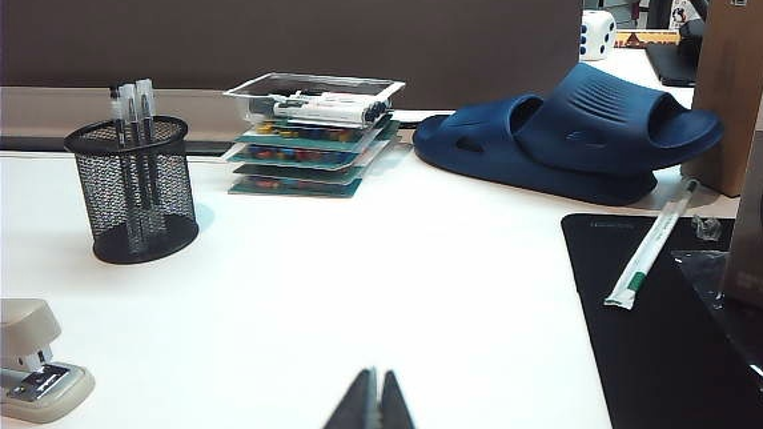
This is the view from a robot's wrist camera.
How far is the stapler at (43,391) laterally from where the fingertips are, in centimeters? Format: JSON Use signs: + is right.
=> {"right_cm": -21.6}
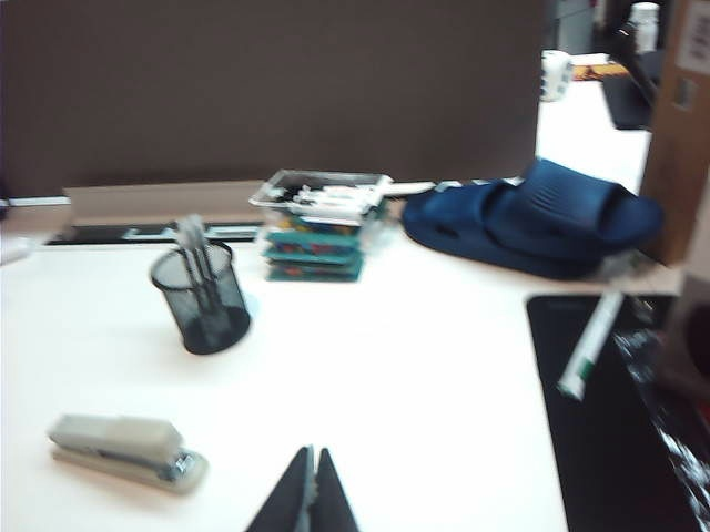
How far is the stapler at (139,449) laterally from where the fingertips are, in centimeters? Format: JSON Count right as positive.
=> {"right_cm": -18.0}
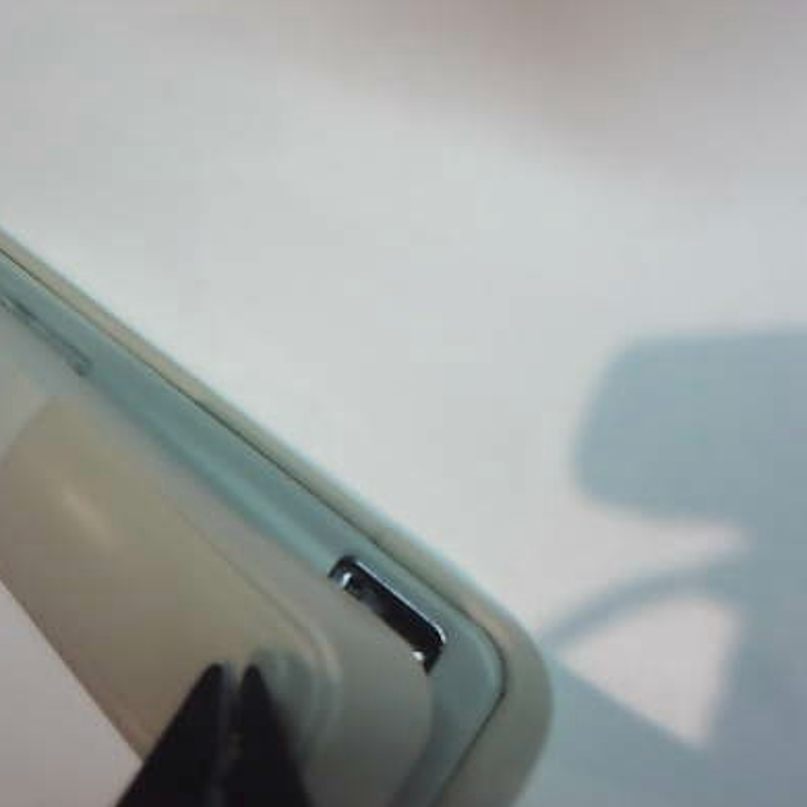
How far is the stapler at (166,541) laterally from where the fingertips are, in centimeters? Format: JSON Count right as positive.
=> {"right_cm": -1.1}
